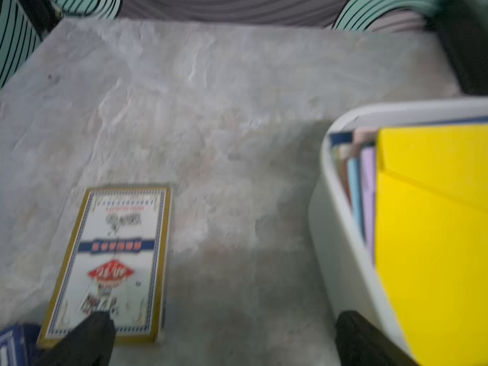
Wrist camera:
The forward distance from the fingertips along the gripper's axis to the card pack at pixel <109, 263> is five centimetres.
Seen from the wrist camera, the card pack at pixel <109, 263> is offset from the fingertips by seven centimetres to the left.
